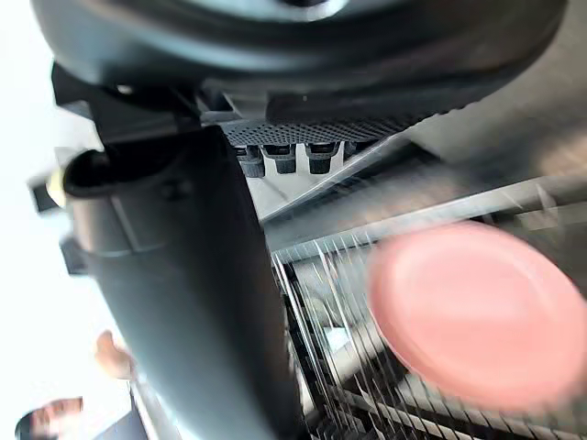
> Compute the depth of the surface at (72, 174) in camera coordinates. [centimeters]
about 4.9 cm
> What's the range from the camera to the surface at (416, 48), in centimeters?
about 4.3 cm
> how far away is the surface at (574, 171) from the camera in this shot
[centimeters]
about 15.4 cm
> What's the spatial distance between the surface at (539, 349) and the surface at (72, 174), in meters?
about 0.363 m
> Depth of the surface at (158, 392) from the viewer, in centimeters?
about 6.9 cm
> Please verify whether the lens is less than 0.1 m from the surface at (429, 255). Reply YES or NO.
NO
